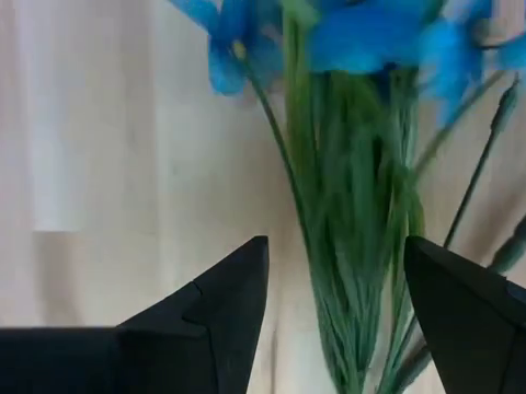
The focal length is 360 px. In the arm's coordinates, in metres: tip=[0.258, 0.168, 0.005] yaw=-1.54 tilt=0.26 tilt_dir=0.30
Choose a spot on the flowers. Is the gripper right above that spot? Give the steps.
Flowers: at (346, 219)
Going straight down, the gripper lands at: (345, 252)
Error right in the picture ~ 0.000 m
Error up in the picture ~ 0.011 m
Picture right, in the arm's axes = (cos(yaw), sin(yaw)) = (cos(-1.54), sin(-1.54)) = (0.031, -1.000)
Picture up, in the arm's axes = (-sin(yaw), cos(yaw)) = (1.000, 0.031)
Move = error right * picture right + error up * picture up = 0.000 * (0.031, -1.000) + 0.011 * (1.000, 0.031) = (0.011, 0.000) m
Target = tip + move = (0.258, 0.168) + (0.011, 0.000) = (0.269, 0.168) m
Length of the move = sqrt(0.011**2 + 0.000**2) = 0.011 m
Lined up (within 0.02 m)? 0.011 < 0.02, so yes
